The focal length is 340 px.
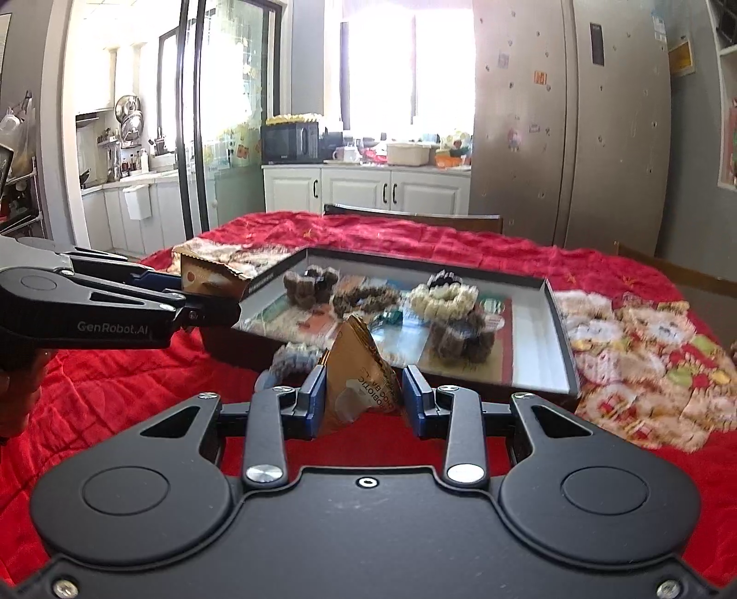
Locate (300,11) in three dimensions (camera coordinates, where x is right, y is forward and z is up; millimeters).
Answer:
(-503, 1924, 2113)

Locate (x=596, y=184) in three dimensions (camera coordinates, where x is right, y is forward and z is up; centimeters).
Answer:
(95.4, 114.1, 43.9)

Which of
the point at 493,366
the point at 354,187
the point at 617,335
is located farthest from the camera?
the point at 354,187

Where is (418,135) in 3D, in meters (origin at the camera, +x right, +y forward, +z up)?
(0.333, 2.029, 0.995)

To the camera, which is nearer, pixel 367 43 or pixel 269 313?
pixel 269 313

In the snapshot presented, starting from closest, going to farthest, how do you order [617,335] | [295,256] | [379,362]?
[379,362]
[617,335]
[295,256]

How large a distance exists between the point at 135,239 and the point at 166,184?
0.86m

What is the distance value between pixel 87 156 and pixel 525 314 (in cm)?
442.3

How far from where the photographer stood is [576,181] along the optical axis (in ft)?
3.86

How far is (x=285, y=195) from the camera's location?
7.080ft

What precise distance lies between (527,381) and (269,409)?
9.55 inches

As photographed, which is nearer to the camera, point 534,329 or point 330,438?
point 330,438

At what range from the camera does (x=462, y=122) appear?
197.0 centimetres

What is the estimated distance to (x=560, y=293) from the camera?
16.28 inches

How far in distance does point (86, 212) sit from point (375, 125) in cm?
303.2

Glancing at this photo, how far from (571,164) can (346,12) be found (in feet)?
6.51

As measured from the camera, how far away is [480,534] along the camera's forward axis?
0.04 meters

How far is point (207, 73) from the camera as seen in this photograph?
1.66 meters

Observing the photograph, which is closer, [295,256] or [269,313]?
[269,313]

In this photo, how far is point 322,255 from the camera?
0.46m

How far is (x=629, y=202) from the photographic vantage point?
1.10 meters

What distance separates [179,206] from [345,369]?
8.828ft

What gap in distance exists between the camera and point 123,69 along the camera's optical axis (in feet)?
8.39
